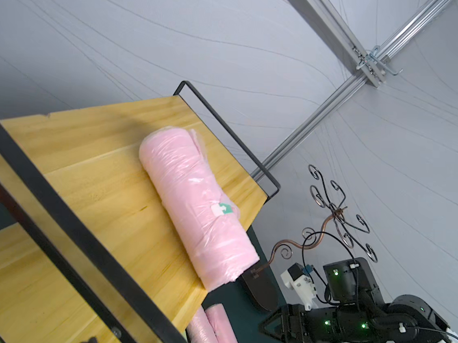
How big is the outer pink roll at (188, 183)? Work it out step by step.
True size ≈ 13.1 cm
Edge pixels: (161, 129), (236, 278)
Size in pixels = √((236 − 161)² + (278 − 129)²) = 167 px
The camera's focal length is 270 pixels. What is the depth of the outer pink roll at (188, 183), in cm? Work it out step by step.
Depth = focal length × true size ÷ size in pixels = 270 × 13.1 ÷ 167 = 21.2 cm
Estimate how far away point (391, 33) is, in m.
0.753
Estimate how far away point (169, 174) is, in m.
0.228
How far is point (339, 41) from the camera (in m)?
0.646
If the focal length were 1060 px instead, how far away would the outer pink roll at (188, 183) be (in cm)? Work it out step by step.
Depth = focal length × true size ÷ size in pixels = 1060 × 13.1 ÷ 167 = 83.1 cm
